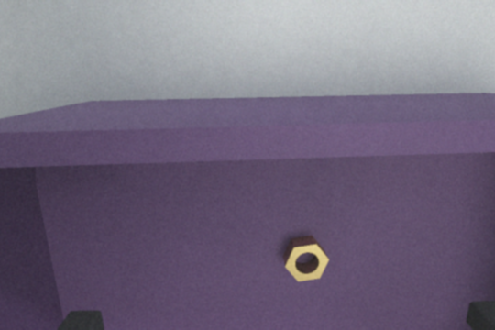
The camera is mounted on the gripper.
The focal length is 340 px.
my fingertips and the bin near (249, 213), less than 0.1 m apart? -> Yes
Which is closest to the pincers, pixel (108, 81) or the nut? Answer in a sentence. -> The nut is nearer.
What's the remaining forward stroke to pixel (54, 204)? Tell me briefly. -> About 0.072 m.
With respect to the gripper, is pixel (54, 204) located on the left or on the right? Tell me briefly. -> Easy: left.
